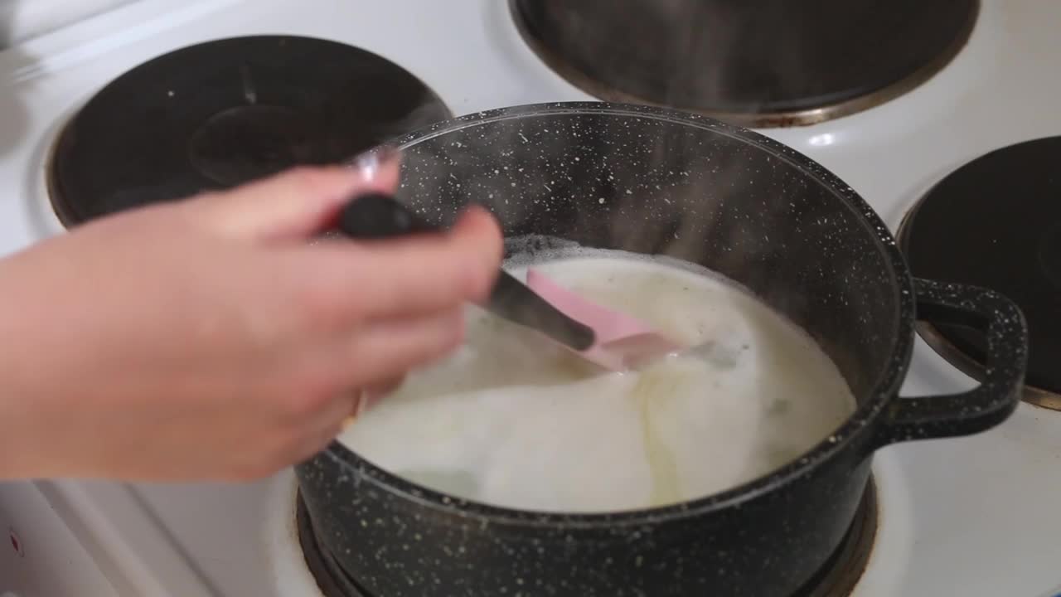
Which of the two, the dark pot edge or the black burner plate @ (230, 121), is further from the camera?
The black burner plate.
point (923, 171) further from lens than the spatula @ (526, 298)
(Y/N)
Y.
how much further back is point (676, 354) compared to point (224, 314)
~24.4 cm.
